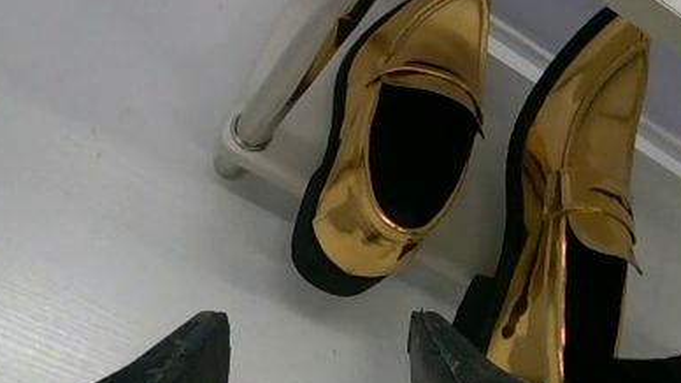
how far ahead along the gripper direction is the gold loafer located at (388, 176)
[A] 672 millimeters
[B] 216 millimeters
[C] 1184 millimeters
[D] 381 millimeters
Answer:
[B]
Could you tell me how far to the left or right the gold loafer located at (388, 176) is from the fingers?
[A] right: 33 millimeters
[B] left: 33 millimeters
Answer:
[A]
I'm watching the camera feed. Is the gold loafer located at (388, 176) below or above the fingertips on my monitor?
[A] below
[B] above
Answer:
[B]
